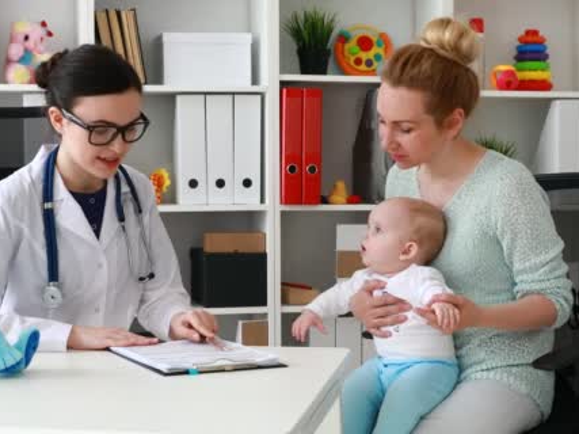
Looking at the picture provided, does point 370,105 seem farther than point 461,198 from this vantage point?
Yes

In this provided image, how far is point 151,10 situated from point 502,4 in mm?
1303

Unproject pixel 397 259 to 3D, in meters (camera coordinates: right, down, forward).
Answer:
(0.21, 0.08, 2.07)

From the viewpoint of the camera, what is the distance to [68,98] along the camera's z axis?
2.04 metres

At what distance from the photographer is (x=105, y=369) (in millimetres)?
1624

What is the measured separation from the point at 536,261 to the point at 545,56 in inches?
73.8

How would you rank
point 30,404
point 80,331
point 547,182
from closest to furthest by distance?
point 30,404 < point 80,331 < point 547,182

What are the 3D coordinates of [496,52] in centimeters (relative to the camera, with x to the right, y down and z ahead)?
(77, -61, 389)

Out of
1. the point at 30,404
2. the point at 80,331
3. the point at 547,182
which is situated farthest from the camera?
the point at 547,182

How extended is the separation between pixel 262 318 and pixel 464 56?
164 cm

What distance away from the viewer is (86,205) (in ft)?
6.91

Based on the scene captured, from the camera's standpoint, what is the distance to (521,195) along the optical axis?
204 centimetres

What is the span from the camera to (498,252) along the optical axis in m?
2.06

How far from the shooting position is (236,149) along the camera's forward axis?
341 centimetres

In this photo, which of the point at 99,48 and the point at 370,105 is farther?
the point at 370,105

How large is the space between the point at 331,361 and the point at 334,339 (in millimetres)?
1815

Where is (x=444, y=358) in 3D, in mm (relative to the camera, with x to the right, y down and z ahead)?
(295, 270, 1995)

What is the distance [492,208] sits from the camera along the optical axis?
6.68ft

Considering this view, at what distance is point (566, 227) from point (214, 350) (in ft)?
3.18

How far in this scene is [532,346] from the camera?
2057 millimetres

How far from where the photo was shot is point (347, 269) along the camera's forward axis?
3484 millimetres

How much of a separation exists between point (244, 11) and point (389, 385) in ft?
6.79
